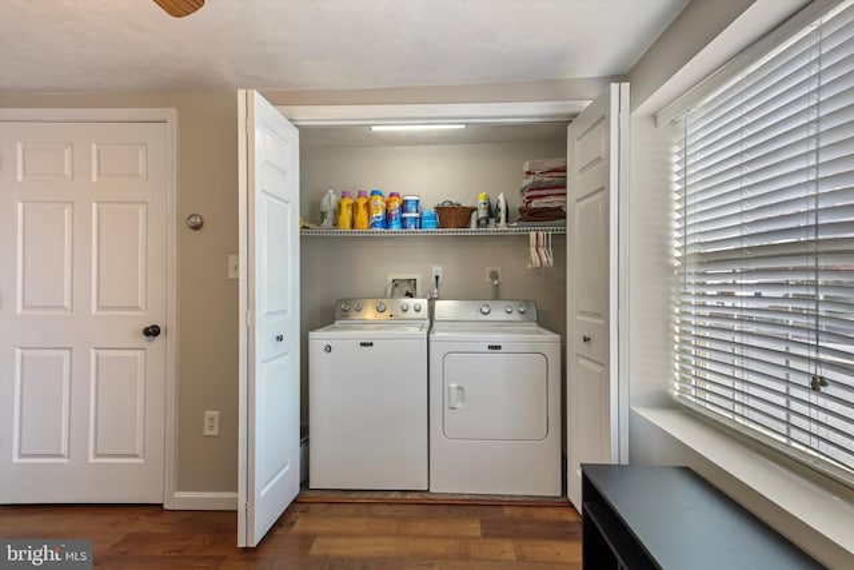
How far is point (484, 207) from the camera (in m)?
2.389
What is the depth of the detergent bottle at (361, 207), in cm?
239.6
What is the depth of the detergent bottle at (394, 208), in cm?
236.9
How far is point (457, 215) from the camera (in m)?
2.350
